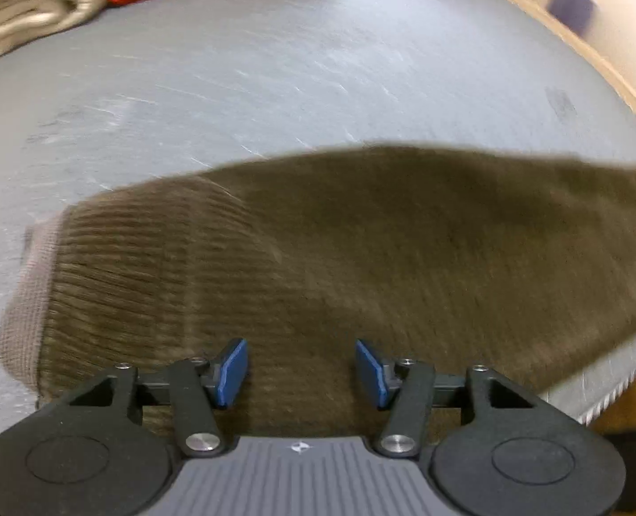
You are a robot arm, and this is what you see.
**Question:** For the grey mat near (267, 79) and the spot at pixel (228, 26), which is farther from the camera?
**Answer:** The spot at pixel (228, 26)

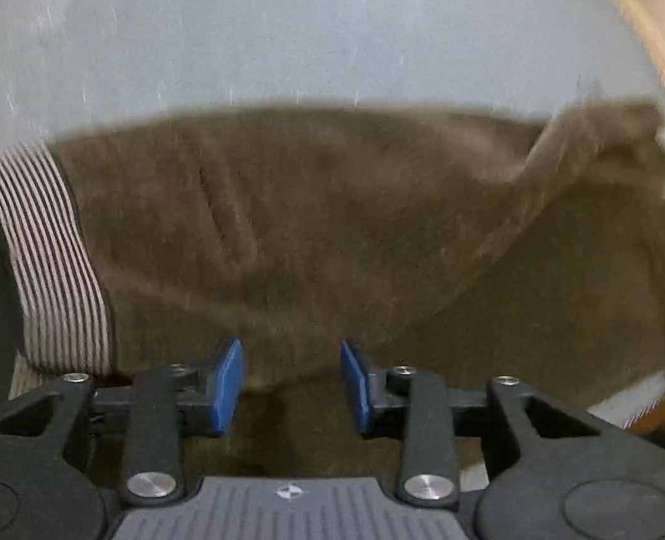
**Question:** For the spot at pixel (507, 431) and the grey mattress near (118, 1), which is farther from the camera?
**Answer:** The grey mattress near (118, 1)

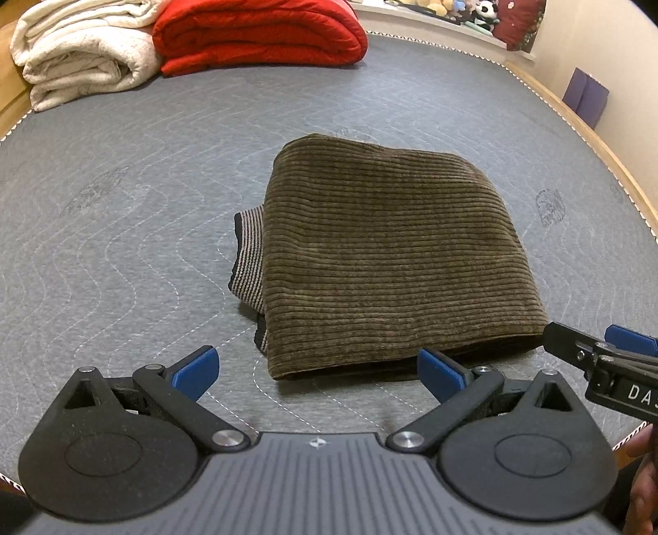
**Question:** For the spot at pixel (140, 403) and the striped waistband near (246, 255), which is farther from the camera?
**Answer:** The striped waistband near (246, 255)

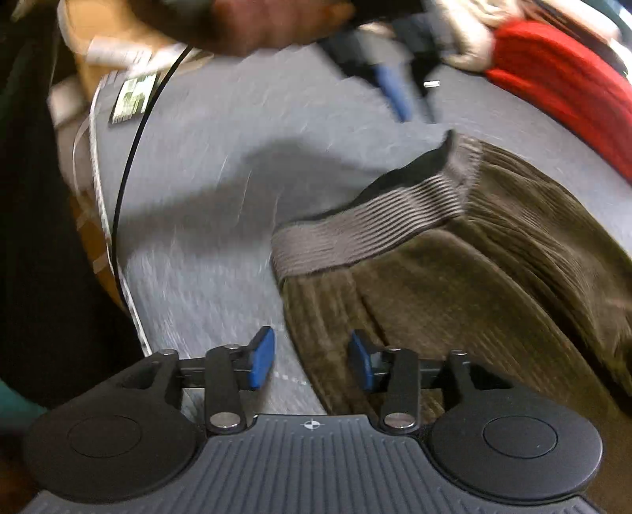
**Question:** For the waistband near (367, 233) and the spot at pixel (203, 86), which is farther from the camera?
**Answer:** The spot at pixel (203, 86)

